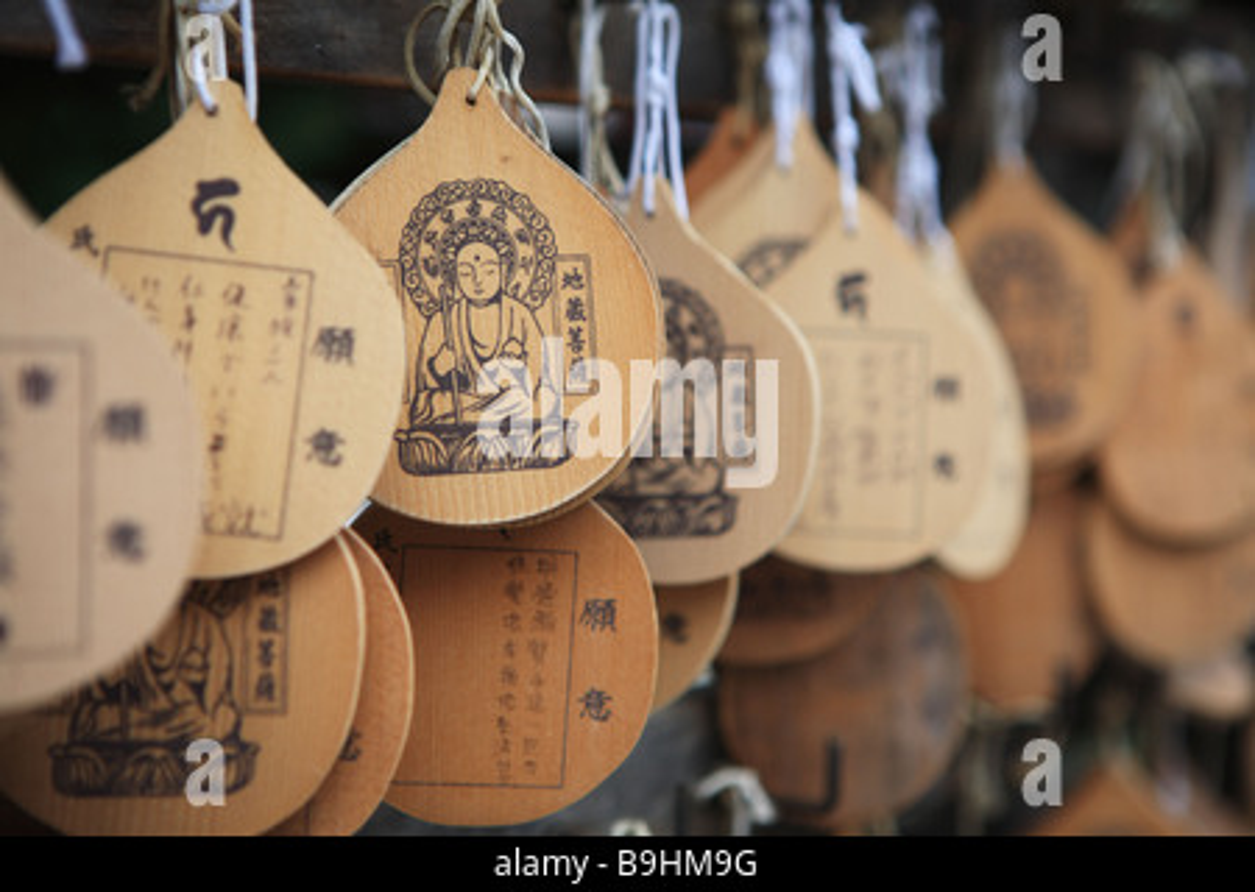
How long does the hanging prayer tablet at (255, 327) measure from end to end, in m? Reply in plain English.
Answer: The maximum extent of the hanging prayer tablet at (255, 327) is roughly 0.100 m.
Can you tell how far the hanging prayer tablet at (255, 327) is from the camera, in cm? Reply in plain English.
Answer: In this image, the depth of the hanging prayer tablet at (255, 327) is roughly 40.9 cm.
